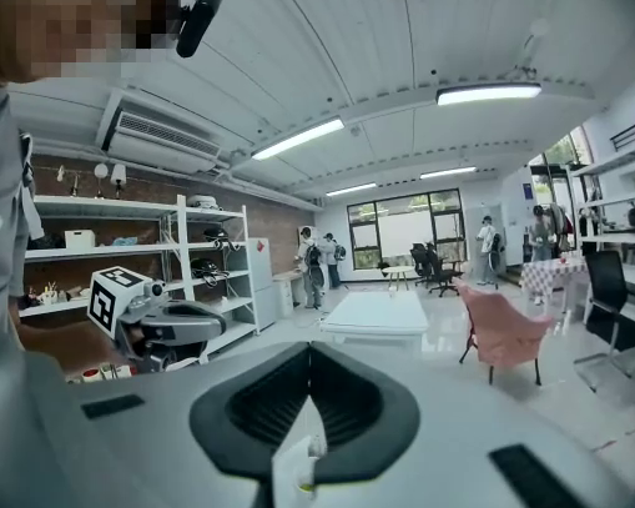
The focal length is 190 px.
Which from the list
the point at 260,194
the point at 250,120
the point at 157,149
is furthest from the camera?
the point at 260,194

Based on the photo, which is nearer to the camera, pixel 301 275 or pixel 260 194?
pixel 260 194

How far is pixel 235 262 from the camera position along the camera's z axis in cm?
277.5

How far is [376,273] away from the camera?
18.495ft

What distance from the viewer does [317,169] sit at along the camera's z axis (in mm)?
3690

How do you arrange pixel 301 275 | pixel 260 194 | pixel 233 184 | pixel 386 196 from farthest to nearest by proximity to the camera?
1. pixel 386 196
2. pixel 301 275
3. pixel 260 194
4. pixel 233 184

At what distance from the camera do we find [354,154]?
3146mm

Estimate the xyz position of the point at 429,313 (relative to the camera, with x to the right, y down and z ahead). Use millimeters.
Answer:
(1785, 951, 2705)

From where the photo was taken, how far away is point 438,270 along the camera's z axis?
134.45 inches

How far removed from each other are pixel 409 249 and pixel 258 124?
198.36 inches

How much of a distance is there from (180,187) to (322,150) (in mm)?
2331

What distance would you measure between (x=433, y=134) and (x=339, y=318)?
319.1 cm

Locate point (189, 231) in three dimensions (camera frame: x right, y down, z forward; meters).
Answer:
(-1.851, -0.322, 2.389)

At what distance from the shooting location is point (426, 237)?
5147mm

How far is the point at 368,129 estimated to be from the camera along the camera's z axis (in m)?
2.382

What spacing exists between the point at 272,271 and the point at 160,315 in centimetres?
409.4

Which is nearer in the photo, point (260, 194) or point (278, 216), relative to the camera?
point (260, 194)

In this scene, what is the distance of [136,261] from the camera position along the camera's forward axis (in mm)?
1722

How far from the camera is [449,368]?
136.8 centimetres

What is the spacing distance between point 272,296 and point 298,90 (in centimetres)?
293.5

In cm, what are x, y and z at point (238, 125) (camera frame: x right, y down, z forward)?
(-97.1, -161.1, 197.8)

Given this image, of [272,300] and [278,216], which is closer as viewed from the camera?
[272,300]

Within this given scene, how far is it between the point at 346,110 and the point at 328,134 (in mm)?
643
